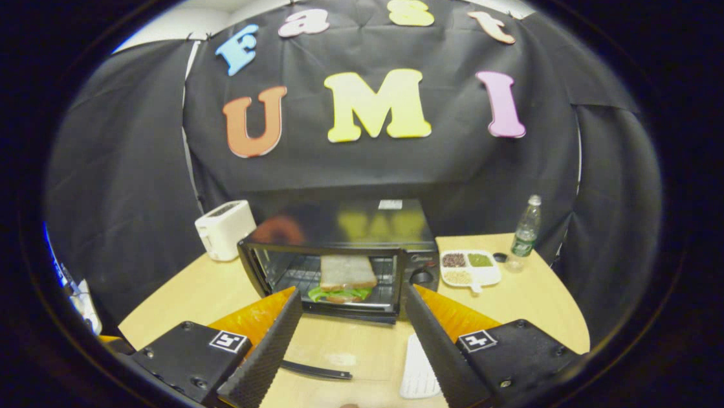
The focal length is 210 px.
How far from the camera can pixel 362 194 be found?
2.464 feet

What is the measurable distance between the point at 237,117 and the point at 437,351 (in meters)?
0.985

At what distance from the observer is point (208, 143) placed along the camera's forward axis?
0.758 metres

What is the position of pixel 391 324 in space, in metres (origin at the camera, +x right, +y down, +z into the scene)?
(0.057, 0.252, 0.327)

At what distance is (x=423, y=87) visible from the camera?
0.618 m

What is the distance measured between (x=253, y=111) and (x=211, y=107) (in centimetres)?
29.1

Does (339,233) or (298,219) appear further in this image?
(298,219)

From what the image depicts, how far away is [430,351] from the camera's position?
8.2 cm

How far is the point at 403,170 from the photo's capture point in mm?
711

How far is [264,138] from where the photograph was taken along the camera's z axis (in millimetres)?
722

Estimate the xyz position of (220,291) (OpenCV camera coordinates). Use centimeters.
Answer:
(-39.7, 27.9, 44.0)

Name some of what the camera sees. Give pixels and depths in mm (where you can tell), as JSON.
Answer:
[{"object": "handle", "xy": [315, 371]}, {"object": "white toaster", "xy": [224, 229], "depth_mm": 572}, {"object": "black electric oven", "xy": [341, 257]}, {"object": "white rectangular tub", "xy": [418, 375]}, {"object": "plastic bottle", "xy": [526, 226], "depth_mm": 388}]

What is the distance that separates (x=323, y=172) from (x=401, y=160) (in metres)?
0.281

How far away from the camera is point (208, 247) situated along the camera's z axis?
1.817 ft

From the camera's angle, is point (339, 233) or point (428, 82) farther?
point (428, 82)

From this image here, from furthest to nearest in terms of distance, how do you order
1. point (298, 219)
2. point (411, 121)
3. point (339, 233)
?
1. point (411, 121)
2. point (298, 219)
3. point (339, 233)

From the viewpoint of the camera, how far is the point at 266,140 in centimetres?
72.2

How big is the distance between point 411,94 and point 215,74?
942 millimetres
